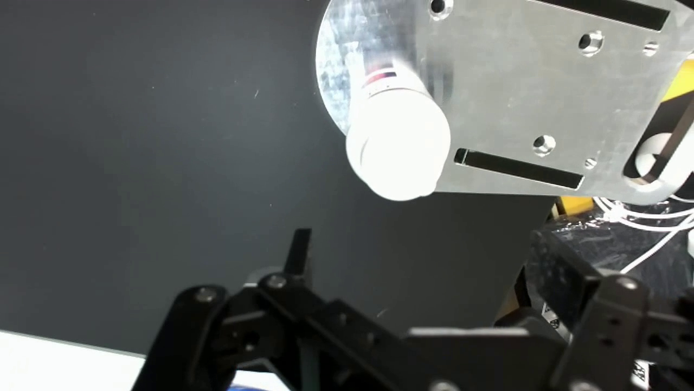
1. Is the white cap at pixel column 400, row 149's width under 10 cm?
Yep
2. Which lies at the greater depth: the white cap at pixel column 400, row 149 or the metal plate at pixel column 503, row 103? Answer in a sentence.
Of the white cap at pixel column 400, row 149 and the metal plate at pixel column 503, row 103, the one with the larger depth is the metal plate.
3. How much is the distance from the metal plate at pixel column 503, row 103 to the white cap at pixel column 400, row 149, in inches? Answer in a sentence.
The white cap at pixel column 400, row 149 lies at a distance from the metal plate at pixel column 503, row 103 of about 4.9 in.
